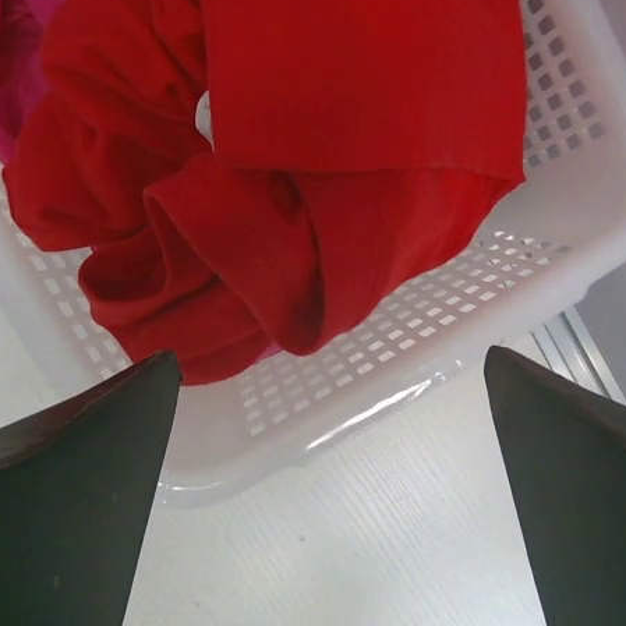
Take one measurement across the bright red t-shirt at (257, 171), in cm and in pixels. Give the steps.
Actual size ≈ 22.2 cm
Endpoints: (3, 171), (523, 171)
Size in pixels = 523 - 3 = 520 px
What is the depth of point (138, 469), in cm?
12.0
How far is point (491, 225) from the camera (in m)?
0.306
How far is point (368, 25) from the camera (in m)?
0.150
